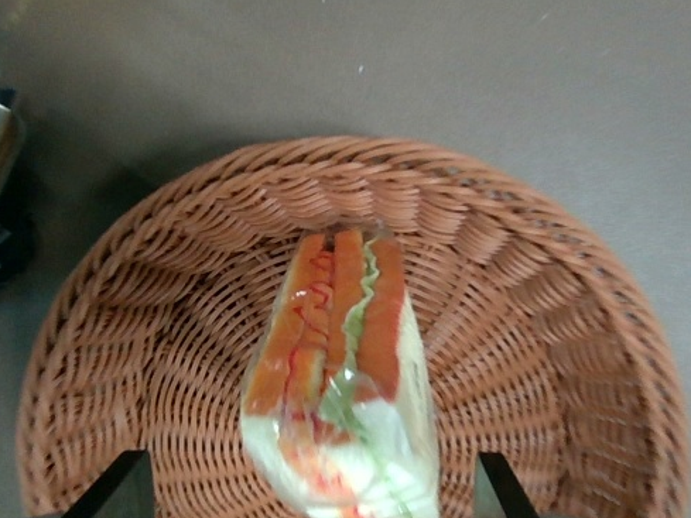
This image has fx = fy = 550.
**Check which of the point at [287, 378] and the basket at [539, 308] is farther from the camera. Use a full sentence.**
From the camera's viewpoint, the farther of the point at [287, 378] and the basket at [539, 308] is the basket at [539, 308].

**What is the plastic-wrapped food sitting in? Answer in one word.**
Basket

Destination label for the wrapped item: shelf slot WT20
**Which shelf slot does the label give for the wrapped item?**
Shelf slot WT20

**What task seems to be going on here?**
The gripper seems to be picking up or putting down a wrapped sandwich.

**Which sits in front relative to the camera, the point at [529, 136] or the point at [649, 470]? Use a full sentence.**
Checking the point at [529, 136] against the point at [649, 470], the one with less depth is the point at [649, 470].

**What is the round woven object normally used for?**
It is normally used for holding or carrying things such as food.

